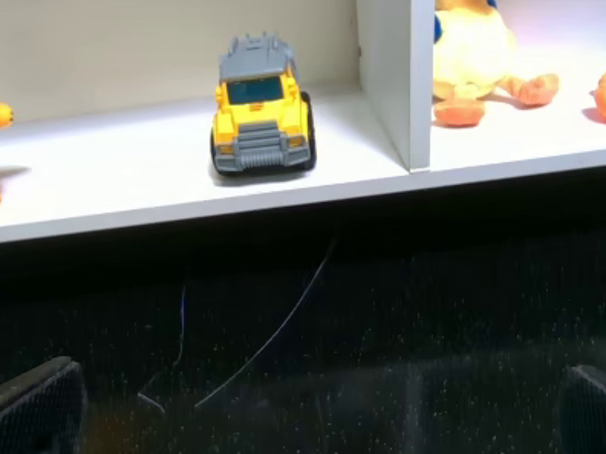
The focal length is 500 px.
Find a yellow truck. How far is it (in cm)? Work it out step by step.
Pixel: (262, 138)
Edges: (256, 37), (264, 169)
Apparent size = √((264 − 256)² + (169 − 37)²) = 132 px
Physical size ≈ 8.2 cm
Distance = focal length × physical size / apparent size = 500 × 8.2 / 132 = 31.1 cm
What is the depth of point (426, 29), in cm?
25.1
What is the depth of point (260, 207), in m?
0.303
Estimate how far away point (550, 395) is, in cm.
26.9
